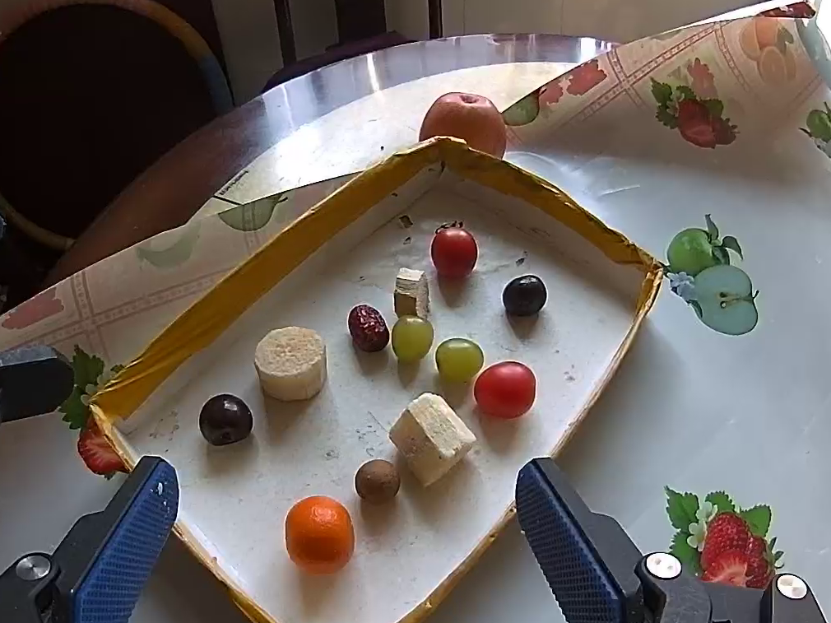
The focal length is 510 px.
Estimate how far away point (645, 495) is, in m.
0.228
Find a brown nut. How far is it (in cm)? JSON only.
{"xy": [378, 478], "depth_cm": 22.8}
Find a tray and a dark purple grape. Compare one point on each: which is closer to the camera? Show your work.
Tray: at (337, 259), depth ≈ 33.5 cm
Dark purple grape: at (223, 419), depth ≈ 25.3 cm
Comparison: 25.3 < 33.5
Closer: dark purple grape
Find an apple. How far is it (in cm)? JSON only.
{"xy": [470, 118], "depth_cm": 34.5}
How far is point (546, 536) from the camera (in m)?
0.095
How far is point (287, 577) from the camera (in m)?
0.221
